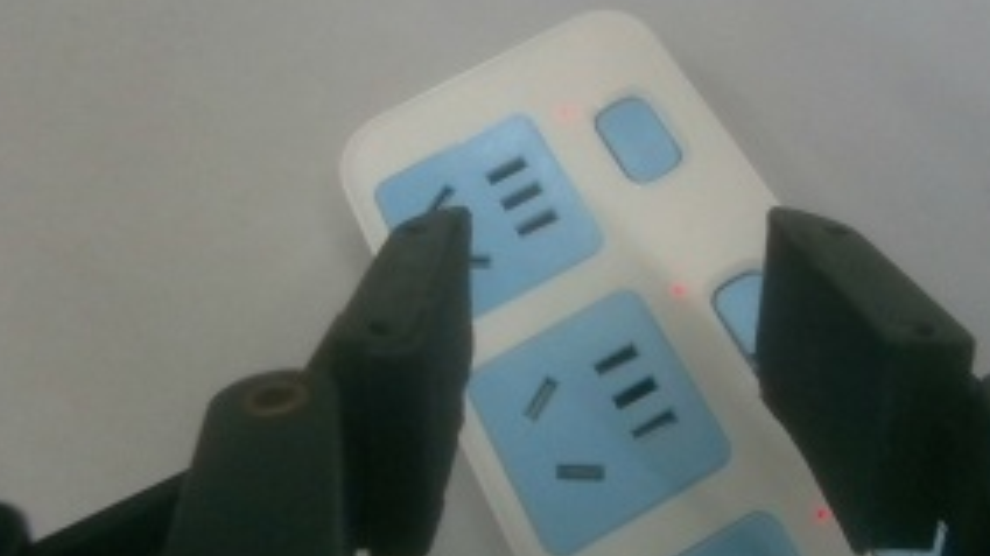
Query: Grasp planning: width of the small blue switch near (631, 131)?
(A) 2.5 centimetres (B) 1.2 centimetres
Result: (B) 1.2 centimetres
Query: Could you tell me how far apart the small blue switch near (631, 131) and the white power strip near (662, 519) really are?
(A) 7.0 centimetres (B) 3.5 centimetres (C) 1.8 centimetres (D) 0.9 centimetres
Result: (A) 7.0 centimetres
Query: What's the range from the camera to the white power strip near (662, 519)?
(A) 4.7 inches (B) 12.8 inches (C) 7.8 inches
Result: (A) 4.7 inches
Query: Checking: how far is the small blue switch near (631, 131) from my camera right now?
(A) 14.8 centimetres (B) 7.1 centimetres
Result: (A) 14.8 centimetres
